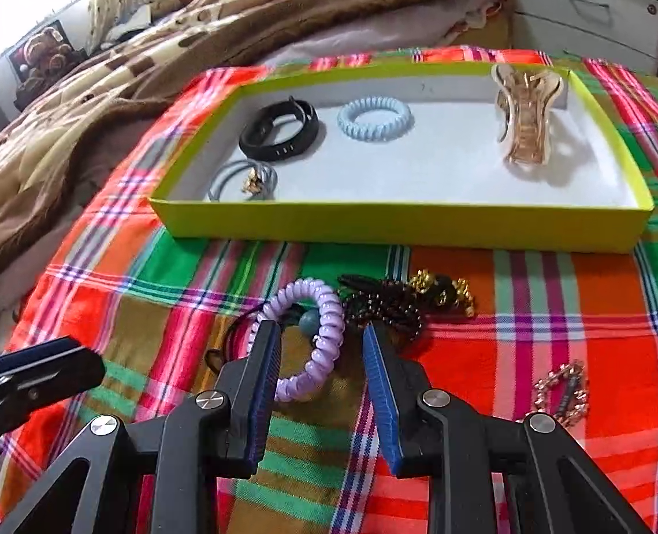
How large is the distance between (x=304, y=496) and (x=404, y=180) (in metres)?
0.17

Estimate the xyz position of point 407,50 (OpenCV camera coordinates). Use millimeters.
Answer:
(84, -224, 315)

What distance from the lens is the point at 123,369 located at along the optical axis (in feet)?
0.55

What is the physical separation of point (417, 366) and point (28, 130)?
50.93 inches

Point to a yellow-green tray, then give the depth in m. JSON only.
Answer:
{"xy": [402, 224], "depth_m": 0.158}

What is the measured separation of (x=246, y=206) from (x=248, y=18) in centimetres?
48.3

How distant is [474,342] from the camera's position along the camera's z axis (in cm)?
13.8

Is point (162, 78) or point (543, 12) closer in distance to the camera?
point (162, 78)

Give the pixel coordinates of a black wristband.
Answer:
(278, 135)

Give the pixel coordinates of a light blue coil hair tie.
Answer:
(374,118)

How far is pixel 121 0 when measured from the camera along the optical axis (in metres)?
1.56

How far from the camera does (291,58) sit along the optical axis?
18.35 inches

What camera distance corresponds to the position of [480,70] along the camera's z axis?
8.54 inches

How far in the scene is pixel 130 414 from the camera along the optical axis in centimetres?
14.9

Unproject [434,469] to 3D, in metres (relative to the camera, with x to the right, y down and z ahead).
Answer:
(0.023, 0.045, 0.067)

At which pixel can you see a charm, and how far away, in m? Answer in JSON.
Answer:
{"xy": [249, 186], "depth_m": 0.207}

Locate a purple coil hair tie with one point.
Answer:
[316,340]

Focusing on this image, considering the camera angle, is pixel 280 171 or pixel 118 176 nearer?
pixel 280 171

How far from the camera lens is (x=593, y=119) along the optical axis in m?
0.17

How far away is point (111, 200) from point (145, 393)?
192mm

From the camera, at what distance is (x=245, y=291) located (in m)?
0.18

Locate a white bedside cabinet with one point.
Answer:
(587,11)

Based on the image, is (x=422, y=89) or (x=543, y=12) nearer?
(x=422, y=89)
